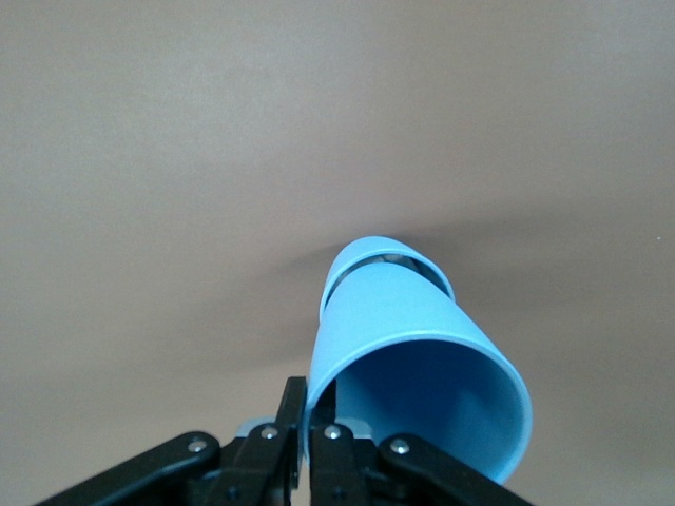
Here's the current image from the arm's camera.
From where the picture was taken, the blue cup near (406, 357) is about 233 millimeters away.
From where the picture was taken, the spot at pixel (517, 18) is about 298 millimeters away.
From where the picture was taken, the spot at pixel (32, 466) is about 371 millimeters away.
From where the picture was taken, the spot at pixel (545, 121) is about 315 millimeters away.
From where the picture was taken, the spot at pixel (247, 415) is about 365 millimeters away.
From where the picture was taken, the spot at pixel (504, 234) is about 334 millimeters away.
